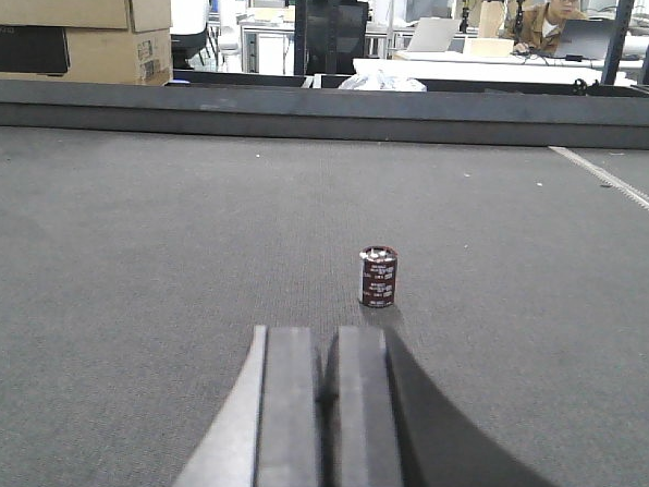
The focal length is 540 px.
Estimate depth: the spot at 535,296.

In camera coordinates, the spot at 535,296 has a depth of 46.4 cm.

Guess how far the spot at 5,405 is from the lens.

The estimated depth of the spot at 5,405 from the camera is 32.4 cm.

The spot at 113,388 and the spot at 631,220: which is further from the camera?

Of the spot at 113,388 and the spot at 631,220, the one farther from the camera is the spot at 631,220.

